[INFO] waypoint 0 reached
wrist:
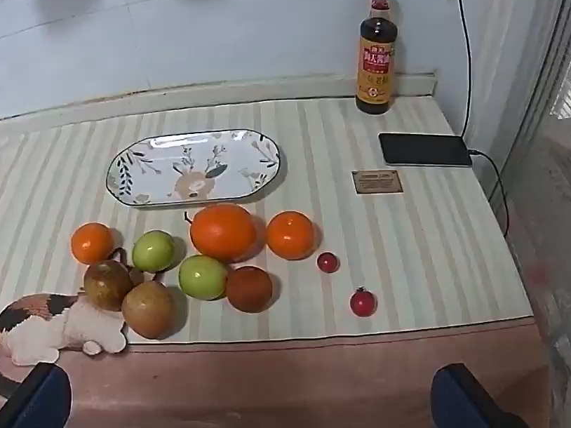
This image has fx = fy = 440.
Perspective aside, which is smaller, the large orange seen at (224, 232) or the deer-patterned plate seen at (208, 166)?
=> large orange
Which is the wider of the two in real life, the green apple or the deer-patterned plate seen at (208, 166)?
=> deer-patterned plate
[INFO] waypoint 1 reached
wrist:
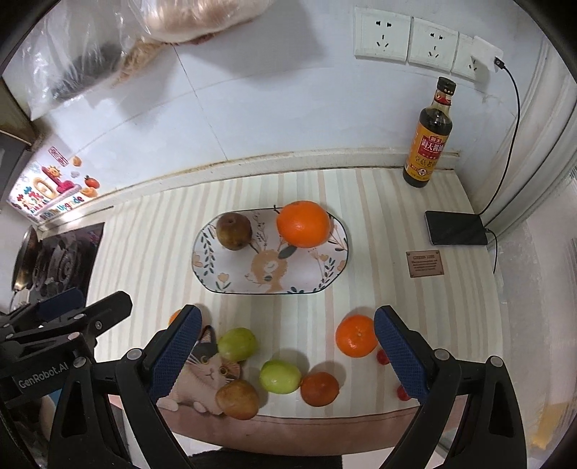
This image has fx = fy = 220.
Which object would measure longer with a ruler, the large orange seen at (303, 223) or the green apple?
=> large orange
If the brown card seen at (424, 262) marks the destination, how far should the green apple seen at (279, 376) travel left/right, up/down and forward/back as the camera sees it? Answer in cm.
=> right by 25, up by 15 and forward by 8
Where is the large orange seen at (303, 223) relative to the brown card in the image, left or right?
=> left
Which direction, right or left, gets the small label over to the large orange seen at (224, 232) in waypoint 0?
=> left
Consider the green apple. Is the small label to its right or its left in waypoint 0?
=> right
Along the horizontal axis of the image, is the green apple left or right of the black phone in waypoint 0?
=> left
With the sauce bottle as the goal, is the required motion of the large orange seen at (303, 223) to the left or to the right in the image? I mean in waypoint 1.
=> right
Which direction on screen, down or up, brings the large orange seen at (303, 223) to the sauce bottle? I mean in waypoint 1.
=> up
